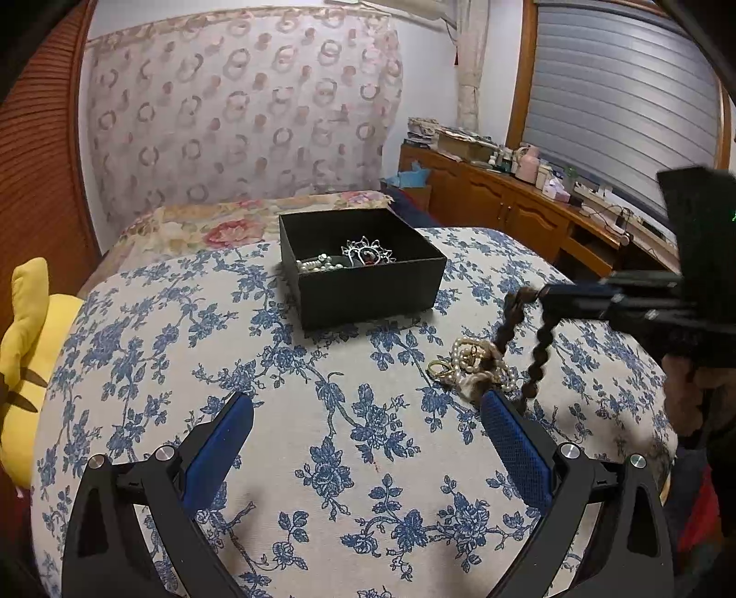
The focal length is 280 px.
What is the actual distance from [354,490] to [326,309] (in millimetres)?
135

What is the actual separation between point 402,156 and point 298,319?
2.273 m

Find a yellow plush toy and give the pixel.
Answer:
(28, 350)

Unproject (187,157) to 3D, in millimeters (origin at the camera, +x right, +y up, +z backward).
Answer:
(-1214, 1051, -1404)

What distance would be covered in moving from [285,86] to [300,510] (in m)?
2.147

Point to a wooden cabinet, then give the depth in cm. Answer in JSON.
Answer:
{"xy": [501, 211], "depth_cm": 139.7}

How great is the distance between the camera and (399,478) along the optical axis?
0.144 m

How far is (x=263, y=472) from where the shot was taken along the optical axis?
5.39 inches

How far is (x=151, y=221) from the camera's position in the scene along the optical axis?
0.916 meters

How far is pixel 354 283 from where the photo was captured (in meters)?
0.216

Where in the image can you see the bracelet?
(536, 354)

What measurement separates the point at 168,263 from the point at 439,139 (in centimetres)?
195.5

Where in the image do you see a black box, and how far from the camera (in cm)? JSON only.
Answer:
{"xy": [364, 276], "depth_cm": 21.5}

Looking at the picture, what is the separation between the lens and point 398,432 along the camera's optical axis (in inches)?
6.64

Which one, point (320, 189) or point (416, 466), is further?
point (320, 189)

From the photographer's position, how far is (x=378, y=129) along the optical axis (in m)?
1.850

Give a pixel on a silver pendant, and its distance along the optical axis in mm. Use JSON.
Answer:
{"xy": [368, 253], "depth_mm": 318}

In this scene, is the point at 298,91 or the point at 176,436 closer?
the point at 176,436

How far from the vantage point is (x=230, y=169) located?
161.9 centimetres

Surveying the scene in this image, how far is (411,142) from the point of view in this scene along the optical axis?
198.3cm

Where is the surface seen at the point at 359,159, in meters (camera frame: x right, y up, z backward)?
(-0.060, 1.185, -1.964)

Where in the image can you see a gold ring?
(469, 364)

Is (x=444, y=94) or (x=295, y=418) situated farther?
(x=444, y=94)
